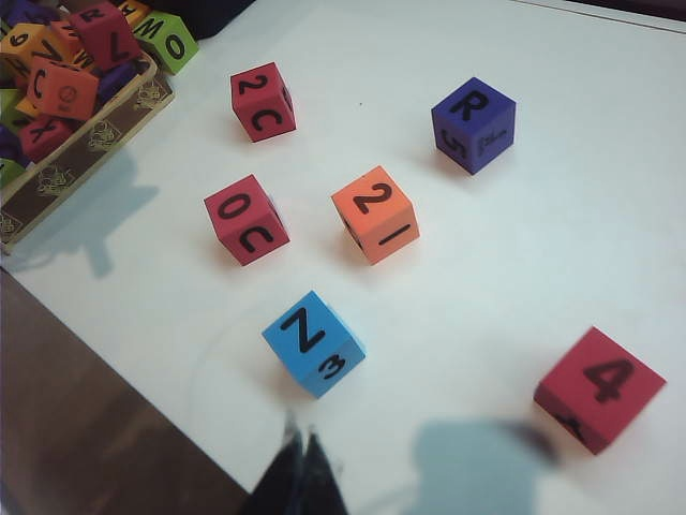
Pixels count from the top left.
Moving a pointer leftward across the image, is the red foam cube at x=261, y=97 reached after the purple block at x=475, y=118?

Yes

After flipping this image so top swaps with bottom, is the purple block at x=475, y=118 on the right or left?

Right

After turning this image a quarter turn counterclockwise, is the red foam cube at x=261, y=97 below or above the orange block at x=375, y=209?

Below

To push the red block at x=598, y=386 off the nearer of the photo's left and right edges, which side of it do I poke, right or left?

Left

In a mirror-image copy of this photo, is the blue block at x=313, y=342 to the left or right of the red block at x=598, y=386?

Right

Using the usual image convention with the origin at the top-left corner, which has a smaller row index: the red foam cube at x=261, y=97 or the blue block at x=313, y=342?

The red foam cube

